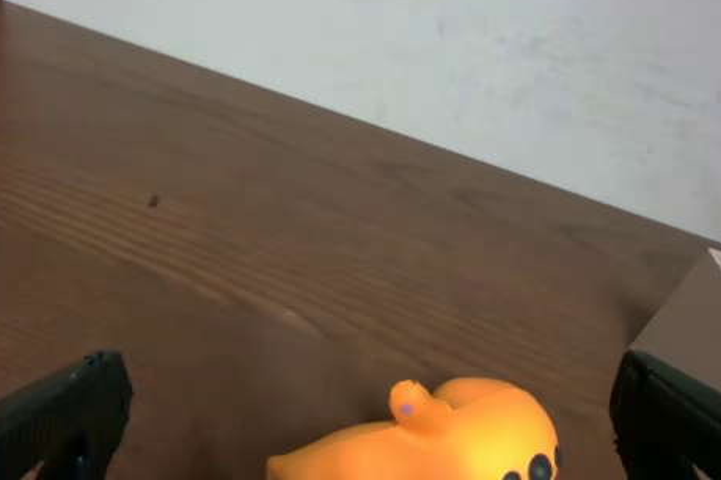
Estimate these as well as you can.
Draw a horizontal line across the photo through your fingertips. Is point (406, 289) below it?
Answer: No.
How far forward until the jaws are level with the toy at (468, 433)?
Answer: Roughly 7.5 cm.
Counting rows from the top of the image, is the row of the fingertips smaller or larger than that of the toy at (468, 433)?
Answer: The row number is smaller for the fingertips.
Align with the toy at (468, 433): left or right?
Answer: Hmm, right.
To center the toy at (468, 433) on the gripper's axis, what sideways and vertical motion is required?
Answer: It's 4.5 cm to the right and 10.7 cm down.
